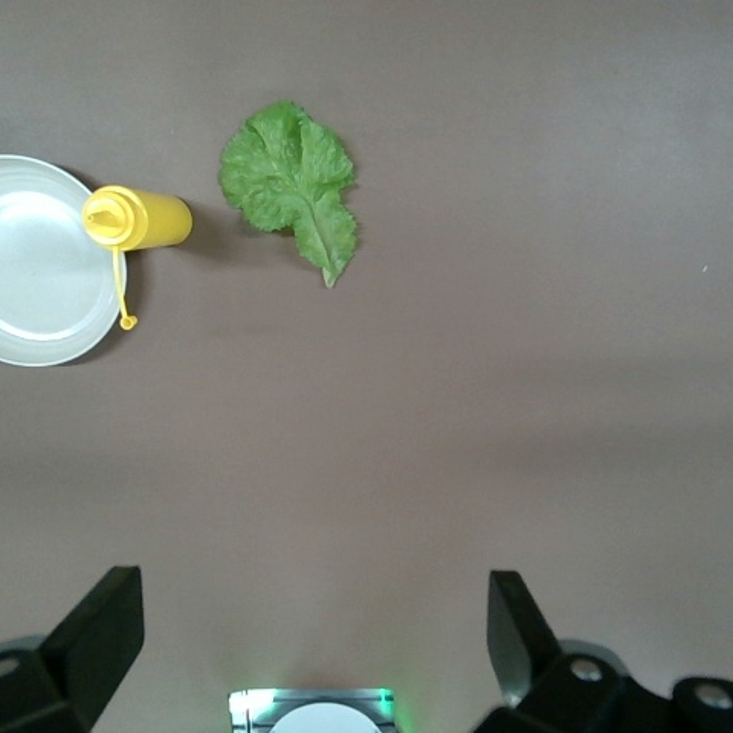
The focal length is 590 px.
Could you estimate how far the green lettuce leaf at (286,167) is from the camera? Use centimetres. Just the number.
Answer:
55.4
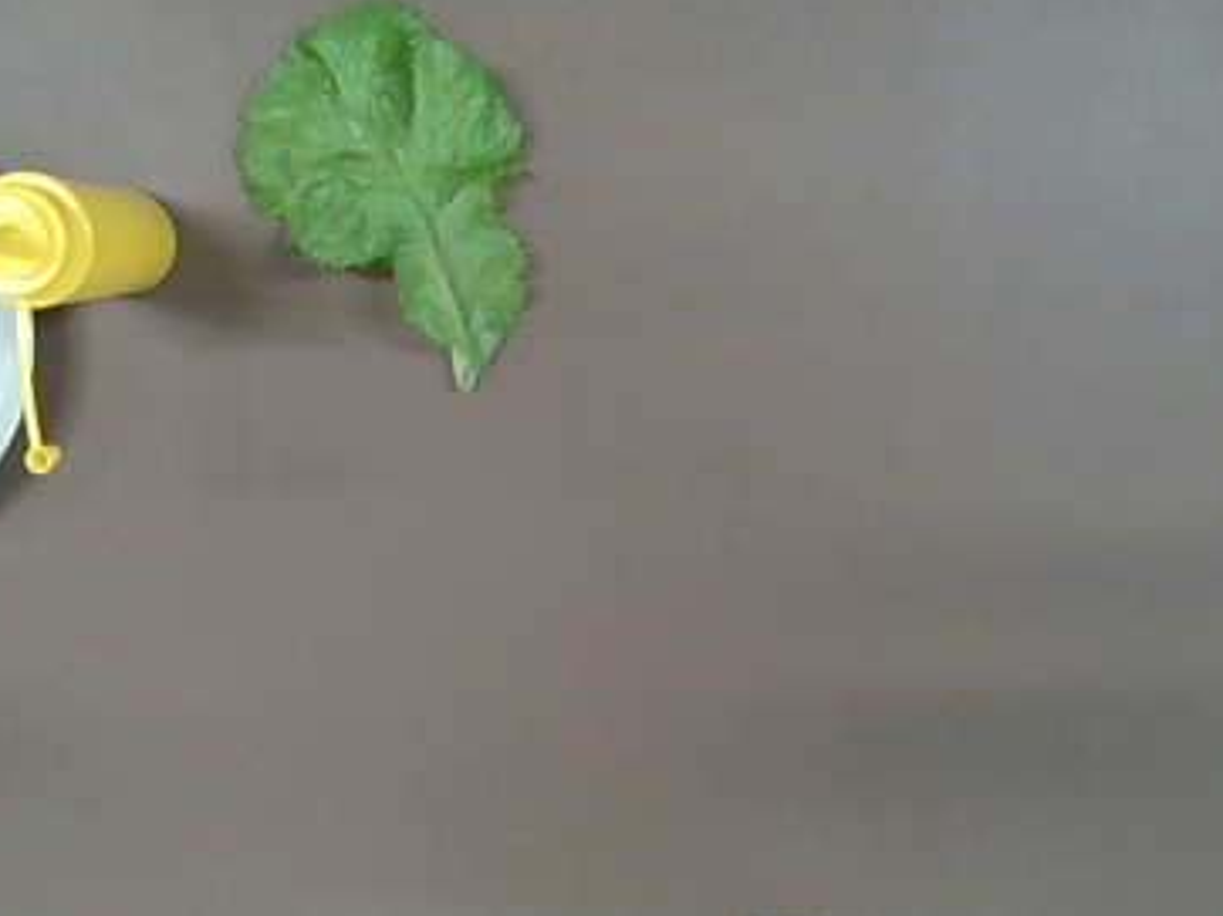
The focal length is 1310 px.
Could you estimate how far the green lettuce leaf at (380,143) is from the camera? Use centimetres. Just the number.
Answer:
57.8
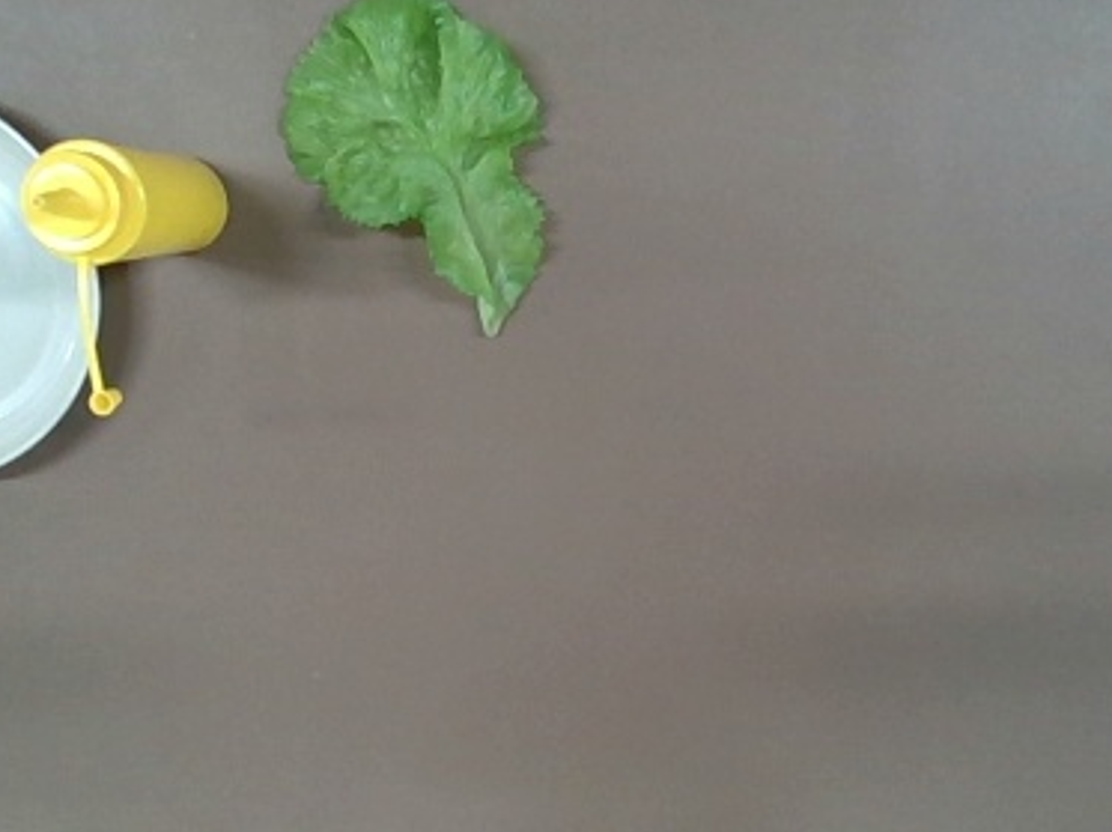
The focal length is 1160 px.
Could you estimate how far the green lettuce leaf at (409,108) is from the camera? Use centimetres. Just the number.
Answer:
56.4
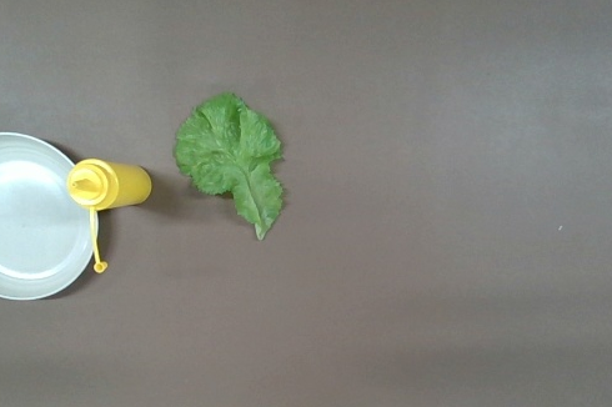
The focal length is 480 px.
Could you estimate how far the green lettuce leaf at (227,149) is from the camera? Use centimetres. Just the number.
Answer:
57.2
